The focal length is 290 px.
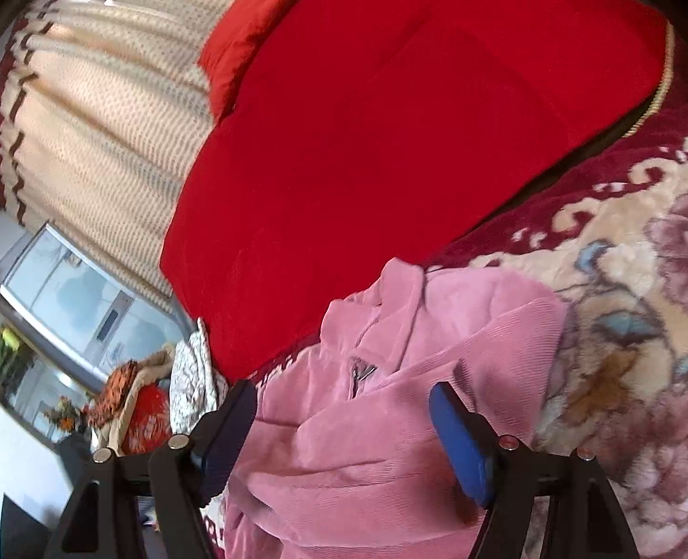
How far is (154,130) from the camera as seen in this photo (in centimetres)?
73.6

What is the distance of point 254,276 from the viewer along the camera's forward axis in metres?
0.616

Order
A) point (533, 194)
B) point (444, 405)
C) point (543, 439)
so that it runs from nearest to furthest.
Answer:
point (444, 405)
point (543, 439)
point (533, 194)

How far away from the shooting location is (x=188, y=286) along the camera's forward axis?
838 millimetres

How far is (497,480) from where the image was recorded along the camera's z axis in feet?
0.178

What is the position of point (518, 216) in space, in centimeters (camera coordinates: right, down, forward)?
(18.9, -7.2, 26.7)

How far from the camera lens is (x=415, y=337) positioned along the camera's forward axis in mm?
239

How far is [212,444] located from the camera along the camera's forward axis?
0.068 metres

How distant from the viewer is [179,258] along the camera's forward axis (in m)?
0.829

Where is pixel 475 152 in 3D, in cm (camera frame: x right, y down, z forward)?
(16.1, -15.9, 30.3)

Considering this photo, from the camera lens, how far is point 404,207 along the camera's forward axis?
38.5 cm

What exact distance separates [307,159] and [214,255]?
388 mm

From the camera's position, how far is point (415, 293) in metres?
0.267

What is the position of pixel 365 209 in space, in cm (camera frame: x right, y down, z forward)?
(3.2, -10.5, 42.4)

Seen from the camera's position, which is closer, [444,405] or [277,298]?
[444,405]

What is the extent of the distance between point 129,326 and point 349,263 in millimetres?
1270

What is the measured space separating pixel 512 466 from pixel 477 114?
363 millimetres

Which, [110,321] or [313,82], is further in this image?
[110,321]

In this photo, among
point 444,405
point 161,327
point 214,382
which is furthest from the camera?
point 161,327

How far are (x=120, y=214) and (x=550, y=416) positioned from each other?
143.1cm

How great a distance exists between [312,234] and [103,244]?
1.275 metres

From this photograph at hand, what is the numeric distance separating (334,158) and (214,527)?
0.683 metres

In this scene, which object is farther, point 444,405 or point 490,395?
point 490,395
